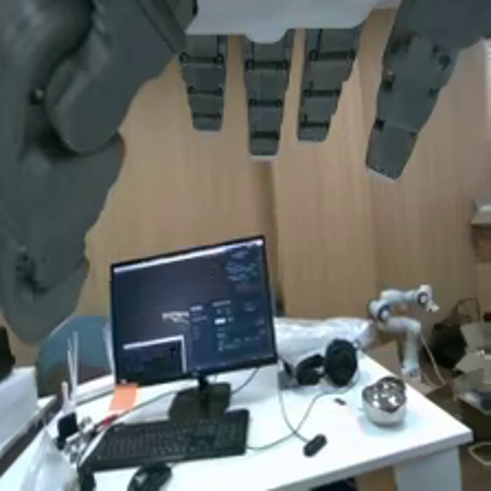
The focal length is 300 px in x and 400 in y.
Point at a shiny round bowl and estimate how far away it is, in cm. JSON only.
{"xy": [384, 402], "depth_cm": 78.1}
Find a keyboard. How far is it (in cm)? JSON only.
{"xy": [141, 443], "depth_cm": 84.7}
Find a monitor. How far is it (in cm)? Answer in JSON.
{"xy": [200, 312], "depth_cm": 102.6}
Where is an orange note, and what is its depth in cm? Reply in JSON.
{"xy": [126, 395], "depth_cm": 98.5}
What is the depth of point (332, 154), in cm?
268.4
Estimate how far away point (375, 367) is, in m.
1.062
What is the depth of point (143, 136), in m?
2.800
